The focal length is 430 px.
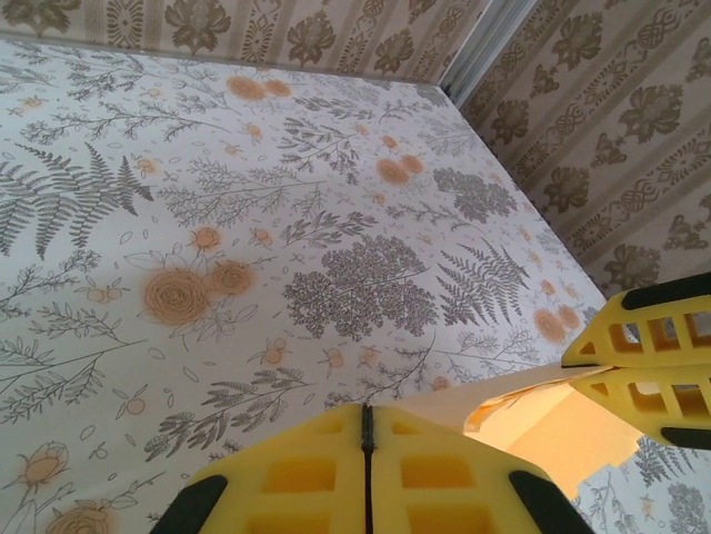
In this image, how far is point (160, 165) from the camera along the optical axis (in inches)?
13.96

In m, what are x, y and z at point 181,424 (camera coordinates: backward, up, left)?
(-0.253, -0.092, 0.104)

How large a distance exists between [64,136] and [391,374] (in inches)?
12.29

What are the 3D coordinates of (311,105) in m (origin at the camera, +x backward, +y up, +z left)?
(-0.499, 0.187, 0.055)

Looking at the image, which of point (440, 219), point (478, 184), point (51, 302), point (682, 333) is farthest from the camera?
point (478, 184)

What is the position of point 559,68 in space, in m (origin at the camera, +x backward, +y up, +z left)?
(-0.598, 0.277, -0.279)

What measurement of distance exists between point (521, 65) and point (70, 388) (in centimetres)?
67.9

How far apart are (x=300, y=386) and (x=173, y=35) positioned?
39.7cm

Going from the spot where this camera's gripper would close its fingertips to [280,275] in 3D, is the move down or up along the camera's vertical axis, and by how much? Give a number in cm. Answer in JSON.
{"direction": "up", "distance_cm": 2.8}

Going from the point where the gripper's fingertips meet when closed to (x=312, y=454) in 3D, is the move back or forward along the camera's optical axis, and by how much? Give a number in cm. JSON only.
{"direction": "back", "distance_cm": 2.3}

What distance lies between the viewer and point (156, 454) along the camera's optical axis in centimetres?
23.9

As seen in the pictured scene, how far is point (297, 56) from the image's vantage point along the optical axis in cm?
55.2

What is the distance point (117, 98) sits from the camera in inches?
14.77

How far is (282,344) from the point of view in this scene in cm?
31.0

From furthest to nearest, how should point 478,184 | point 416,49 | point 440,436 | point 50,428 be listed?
point 416,49, point 478,184, point 50,428, point 440,436

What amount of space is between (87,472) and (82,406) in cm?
3.5

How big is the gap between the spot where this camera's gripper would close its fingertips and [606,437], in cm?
16.7

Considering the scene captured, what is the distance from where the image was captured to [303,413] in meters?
0.29

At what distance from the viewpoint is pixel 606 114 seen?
55.8 centimetres

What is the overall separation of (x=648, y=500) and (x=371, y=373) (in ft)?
0.92

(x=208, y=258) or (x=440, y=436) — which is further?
(x=208, y=258)

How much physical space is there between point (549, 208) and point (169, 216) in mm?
535

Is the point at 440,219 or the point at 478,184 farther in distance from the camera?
the point at 478,184

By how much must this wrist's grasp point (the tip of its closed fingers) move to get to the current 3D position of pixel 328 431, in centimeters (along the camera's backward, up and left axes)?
(1.4, 0.4, 0.7)

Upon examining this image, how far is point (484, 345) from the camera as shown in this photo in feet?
1.31

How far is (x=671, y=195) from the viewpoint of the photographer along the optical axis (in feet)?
1.69

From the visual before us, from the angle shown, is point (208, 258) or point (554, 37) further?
point (554, 37)
